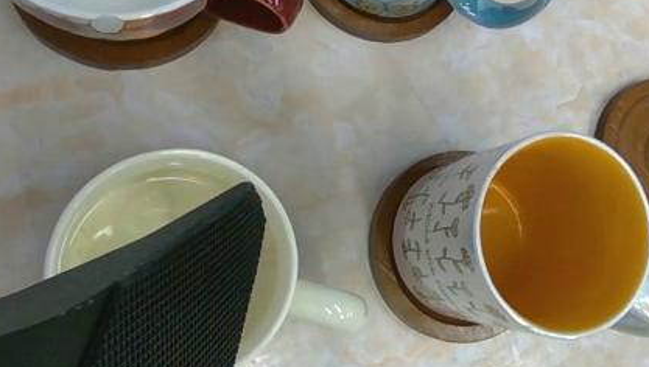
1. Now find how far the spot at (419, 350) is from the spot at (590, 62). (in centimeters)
Around 21.9 cm.
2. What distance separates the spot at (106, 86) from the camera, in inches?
Approximately 14.4 in.
